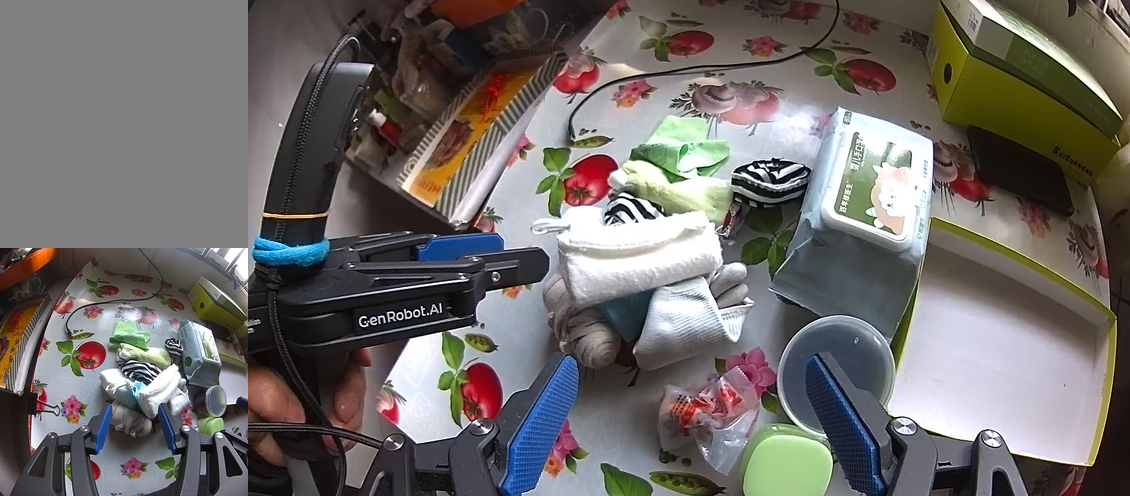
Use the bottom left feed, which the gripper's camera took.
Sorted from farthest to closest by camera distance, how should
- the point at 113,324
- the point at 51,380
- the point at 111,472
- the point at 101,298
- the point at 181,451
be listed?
the point at 101,298 > the point at 113,324 > the point at 51,380 > the point at 111,472 > the point at 181,451

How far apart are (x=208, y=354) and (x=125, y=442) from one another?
258 millimetres

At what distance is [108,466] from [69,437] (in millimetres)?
180

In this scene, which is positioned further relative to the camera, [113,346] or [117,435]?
[113,346]

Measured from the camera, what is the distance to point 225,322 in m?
0.330

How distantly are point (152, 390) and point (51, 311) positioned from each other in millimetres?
391

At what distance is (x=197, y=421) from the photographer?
209 mm

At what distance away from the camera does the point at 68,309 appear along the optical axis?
0.894ft

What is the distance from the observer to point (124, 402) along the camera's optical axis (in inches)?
7.36

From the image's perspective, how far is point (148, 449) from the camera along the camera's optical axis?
20.0 centimetres

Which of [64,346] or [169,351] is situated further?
[64,346]

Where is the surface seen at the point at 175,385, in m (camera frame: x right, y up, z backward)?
(0.087, -0.023, -0.185)

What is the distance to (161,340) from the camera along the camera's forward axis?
0.927 feet

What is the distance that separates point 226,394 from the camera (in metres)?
0.257

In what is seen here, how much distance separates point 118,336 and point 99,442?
0.215m

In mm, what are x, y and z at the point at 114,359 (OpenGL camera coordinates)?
(-21, 27, -253)

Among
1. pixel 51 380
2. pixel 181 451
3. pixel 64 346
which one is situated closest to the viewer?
pixel 181 451

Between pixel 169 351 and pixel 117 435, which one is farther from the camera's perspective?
pixel 169 351

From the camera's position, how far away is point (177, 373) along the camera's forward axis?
19.6 cm

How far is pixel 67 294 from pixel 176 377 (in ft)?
1.172

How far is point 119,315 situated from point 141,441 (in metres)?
0.311

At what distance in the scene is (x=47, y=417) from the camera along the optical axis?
7.82 inches

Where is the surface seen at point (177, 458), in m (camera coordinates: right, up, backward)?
(0.119, -0.201, -0.196)
